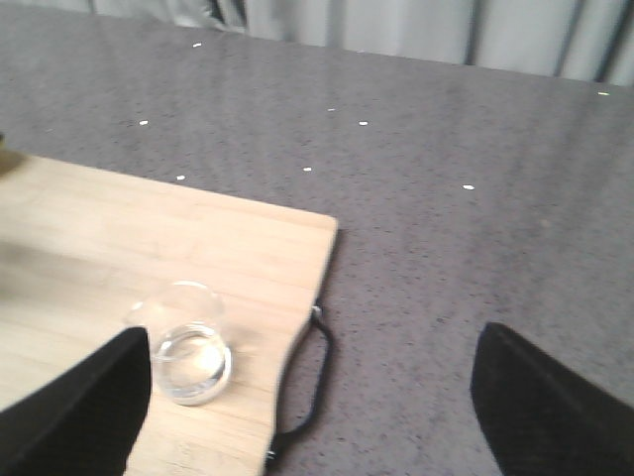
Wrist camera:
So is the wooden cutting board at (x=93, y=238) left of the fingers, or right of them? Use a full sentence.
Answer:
From the hand's current position, the wooden cutting board is to the left.
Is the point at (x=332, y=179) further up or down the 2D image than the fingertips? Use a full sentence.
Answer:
In the 2D image, the point at (x=332, y=179) appears further up.
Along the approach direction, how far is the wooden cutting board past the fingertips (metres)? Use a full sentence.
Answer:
Moving straight along its axis, the tool tip reaches the level of the wooden cutting board after 0.25 m.
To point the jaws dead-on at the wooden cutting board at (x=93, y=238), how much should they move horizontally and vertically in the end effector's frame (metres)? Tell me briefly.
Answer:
Move the gripper 0.17 m left and 0.07 m down.
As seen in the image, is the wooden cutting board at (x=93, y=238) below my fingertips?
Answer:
No.
